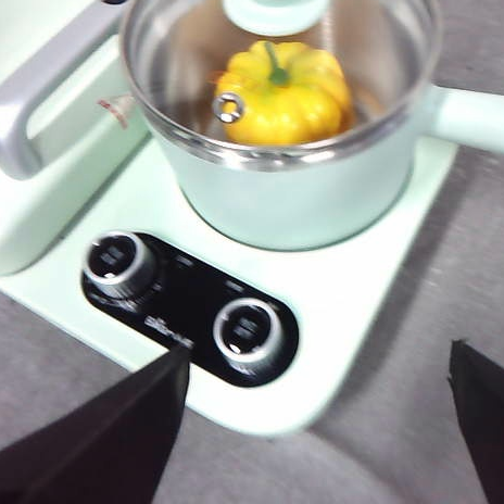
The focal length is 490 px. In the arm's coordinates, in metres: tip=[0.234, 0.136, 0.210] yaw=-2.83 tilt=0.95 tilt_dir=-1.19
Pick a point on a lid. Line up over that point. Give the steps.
Lid: at (276, 65)
Where the gripper would land: (348, 470)
Gap right in the picture ≈ -0.031 m
Gap up in the picture ≈ 0.192 m
Picture right, in the arm's axes = (cos(yaw), sin(yaw)) = (cos(-2.83), sin(-2.83)) = (-0.952, -0.307)
Picture up, in the arm's axes = (-sin(yaw), cos(yaw)) = (0.307, -0.952)
Move = gap right × picture right + gap up × picture up = -0.031 × (-0.952, -0.307) + 0.192 × (0.307, -0.952) = (0.088, -0.173) m
Target = tip + move = (0.234, 0.136) + (0.088, -0.173) = (0.322, -0.037) m
Length of the move = √(0.088² + (-0.173)²) = 0.194 m
Lined up to begin with (within 0.02 m)? 0.194 ≥ 0.02, so no
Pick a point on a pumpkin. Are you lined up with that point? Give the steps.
Pumpkin: at (285, 91)
Where the gripper would land: (348, 470)
Gap right in the picture ≈ -0.026 m
Gap up in the picture ≈ 0.179 m
Picture right, in the arm's axes = (cos(yaw), sin(yaw)) = (cos(-2.83), sin(-2.83)) = (-0.952, -0.307)
Picture up, in the arm's axes = (-sin(yaw), cos(yaw)) = (0.307, -0.952)
Move = gap right × picture right + gap up × picture up = -0.026 × (-0.952, -0.307) + 0.179 × (0.307, -0.952) = (0.080, -0.162) m
Target = tip + move = (0.234, 0.136) + (0.080, -0.162) = (0.314, -0.026) m
Length of the move = √(0.080² + (-0.162)²) = 0.181 m
Lined up (within 0.02 m)? 0.181 ≥ 0.02, so no
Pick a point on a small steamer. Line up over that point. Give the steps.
Small steamer: at (298, 189)
Where the gripper would land: (348, 470)
Gap right in the picture ≈ -0.016 m
Gap up in the picture ≈ 0.104 m
Picture right, in the arm's axes = (cos(yaw), sin(yaw)) = (cos(-2.83), sin(-2.83)) = (-0.952, -0.307)
Picture up, in the arm's axes = (-sin(yaw), cos(yaw)) = (0.307, -0.952)
Move = gap right × picture right + gap up × picture up = -0.016 × (-0.952, -0.307) + 0.104 × (0.307, -0.952) = (0.047, -0.094) m
Target = tip + move = (0.234, 0.136) + (0.047, -0.094) = (0.281, 0.042) m
Length of the move = √(0.047² + (-0.094)²) = 0.105 m
Lined up to begin with (within 0.02 m)? 0.105 ≥ 0.02, so no
